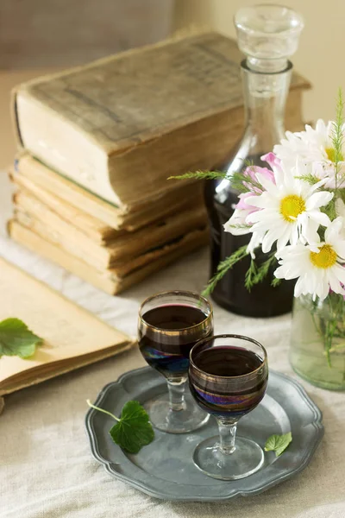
[request] How far back from the lens is the glass foot at (230, 461)?
A. 45.2 centimetres
B. 88.4 centimetres
C. 172.8 centimetres
[reply] B. 88.4 centimetres
[request] If you measured straight from the glass foot at (230, 461) to the worn book cover at (138, 115) with a ruler, what would you get?
A. 15.9 centimetres
B. 33.5 centimetres
C. 148.8 centimetres
D. 70.7 centimetres
[reply] B. 33.5 centimetres
[request] Please tell me the depth of the glass bottle as seen from the camera.
A. 32.9 centimetres
B. 100.5 centimetres
C. 57.5 centimetres
[reply] B. 100.5 centimetres
[request] Say whether the worn book cover at (138, 115) is located less than 70 centimetres from the camera that shot this.
A. Yes
B. No
[reply] B. No
